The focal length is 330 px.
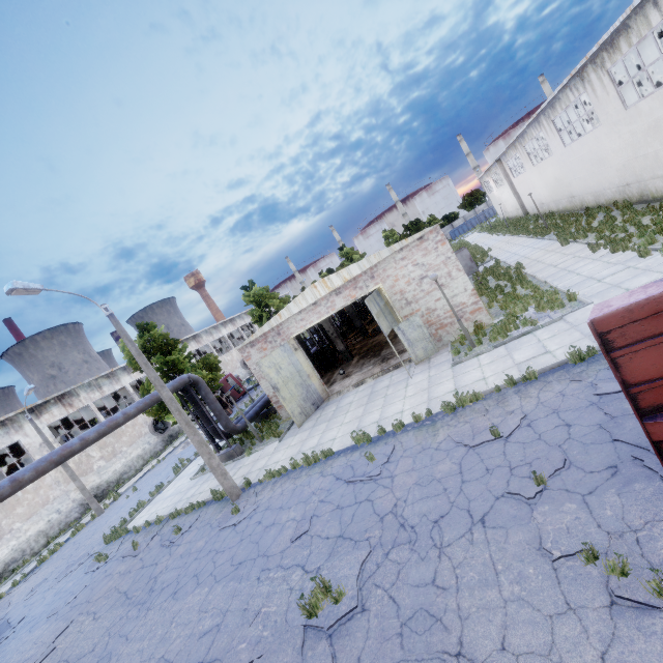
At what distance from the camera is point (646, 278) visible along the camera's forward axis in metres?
10.7

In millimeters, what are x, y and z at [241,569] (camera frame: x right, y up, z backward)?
(-2376, -6303, -8789)

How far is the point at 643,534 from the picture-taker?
4461mm

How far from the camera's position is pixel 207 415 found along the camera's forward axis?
59.2 feet

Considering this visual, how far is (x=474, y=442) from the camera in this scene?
802 centimetres

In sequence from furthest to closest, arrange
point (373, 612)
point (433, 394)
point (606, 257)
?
point (606, 257)
point (433, 394)
point (373, 612)

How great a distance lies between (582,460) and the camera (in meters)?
6.01

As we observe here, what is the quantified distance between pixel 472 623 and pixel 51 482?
33.6 metres

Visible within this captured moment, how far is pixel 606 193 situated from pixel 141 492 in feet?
122

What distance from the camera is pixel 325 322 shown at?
2314 centimetres

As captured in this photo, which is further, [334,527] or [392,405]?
[392,405]

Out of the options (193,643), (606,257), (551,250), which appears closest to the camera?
(193,643)

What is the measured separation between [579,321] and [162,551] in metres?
16.9

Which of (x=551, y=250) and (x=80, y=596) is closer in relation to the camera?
(x=80, y=596)

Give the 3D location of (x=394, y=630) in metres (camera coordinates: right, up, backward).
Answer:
(0.98, -4.66, -5.17)

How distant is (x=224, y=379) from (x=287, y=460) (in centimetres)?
2540

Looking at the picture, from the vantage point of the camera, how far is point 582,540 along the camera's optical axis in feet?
15.8

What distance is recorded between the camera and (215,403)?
60.5 feet

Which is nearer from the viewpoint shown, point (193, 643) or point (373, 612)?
point (373, 612)

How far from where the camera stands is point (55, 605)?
44.9ft

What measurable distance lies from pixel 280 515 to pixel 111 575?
29.1 feet

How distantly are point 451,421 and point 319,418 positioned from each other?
26.6 ft

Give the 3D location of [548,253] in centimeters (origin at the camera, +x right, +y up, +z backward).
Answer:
(1325, 477, -2023)
